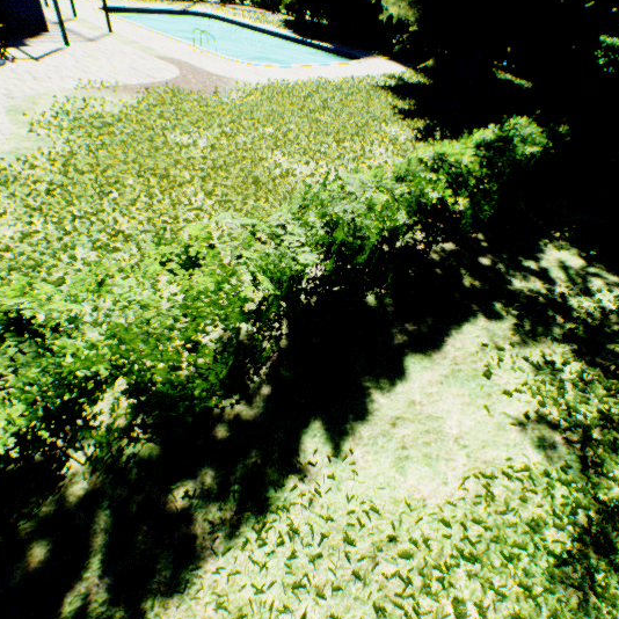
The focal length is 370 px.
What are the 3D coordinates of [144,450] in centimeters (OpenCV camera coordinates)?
(-168, 143, 388)

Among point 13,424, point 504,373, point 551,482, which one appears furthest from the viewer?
point 504,373

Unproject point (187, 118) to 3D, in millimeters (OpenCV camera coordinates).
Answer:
(-3745, -5889, 11421)

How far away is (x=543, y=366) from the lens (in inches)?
200

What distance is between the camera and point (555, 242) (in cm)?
798

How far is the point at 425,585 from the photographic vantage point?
116 inches

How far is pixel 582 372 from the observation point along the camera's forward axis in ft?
16.1

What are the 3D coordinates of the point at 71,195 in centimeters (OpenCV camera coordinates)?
(-470, -227, 745)

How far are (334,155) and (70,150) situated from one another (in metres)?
6.71

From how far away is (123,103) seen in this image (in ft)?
39.3

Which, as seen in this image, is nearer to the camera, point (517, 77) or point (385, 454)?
point (385, 454)

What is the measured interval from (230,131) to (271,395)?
373 inches

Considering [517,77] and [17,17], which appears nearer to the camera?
[17,17]

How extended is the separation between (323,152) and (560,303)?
288 inches

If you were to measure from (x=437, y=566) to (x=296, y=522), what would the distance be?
48.5 inches

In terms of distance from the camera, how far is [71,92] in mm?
12338

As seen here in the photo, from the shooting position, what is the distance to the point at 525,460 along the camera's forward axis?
393 centimetres

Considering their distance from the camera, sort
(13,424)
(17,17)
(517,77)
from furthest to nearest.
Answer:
(517,77) > (17,17) > (13,424)

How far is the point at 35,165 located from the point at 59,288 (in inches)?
182

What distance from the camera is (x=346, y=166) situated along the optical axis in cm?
998

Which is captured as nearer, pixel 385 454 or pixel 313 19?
pixel 385 454

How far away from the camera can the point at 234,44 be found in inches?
1251

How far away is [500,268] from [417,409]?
3961mm
